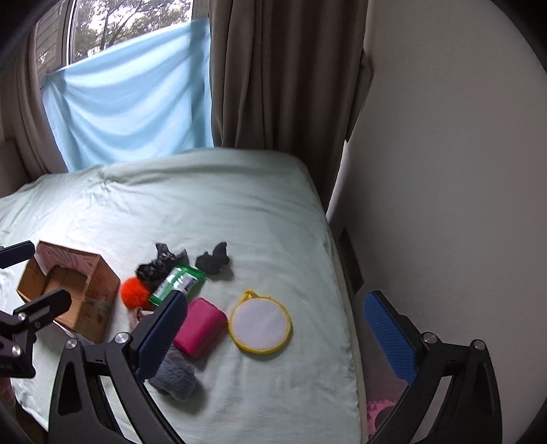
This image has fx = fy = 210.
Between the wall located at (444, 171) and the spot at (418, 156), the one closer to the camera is the wall located at (444, 171).
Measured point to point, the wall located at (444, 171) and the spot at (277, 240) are 40 cm apart.
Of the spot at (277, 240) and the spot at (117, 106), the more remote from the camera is the spot at (117, 106).
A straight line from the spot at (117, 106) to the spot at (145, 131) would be 24 cm long.
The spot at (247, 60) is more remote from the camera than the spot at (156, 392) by 27 cm.
